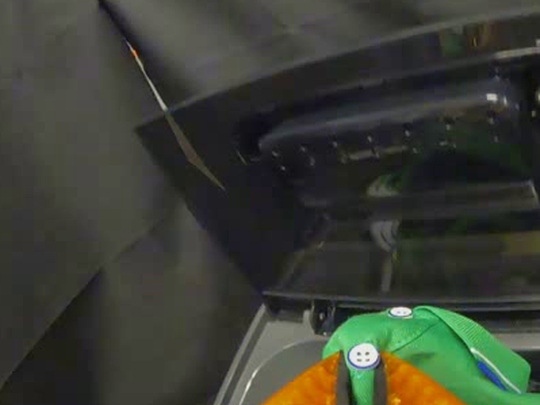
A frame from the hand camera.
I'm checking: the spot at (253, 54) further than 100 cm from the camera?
Nope
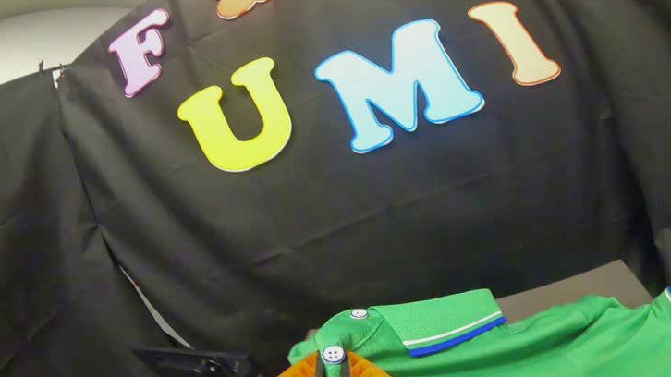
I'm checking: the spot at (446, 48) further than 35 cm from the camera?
Yep
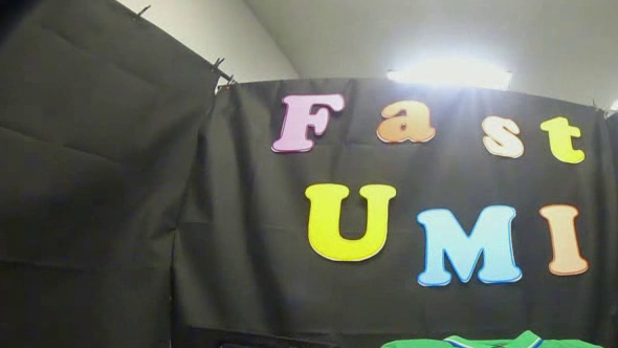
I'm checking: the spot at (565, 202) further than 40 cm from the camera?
Yep
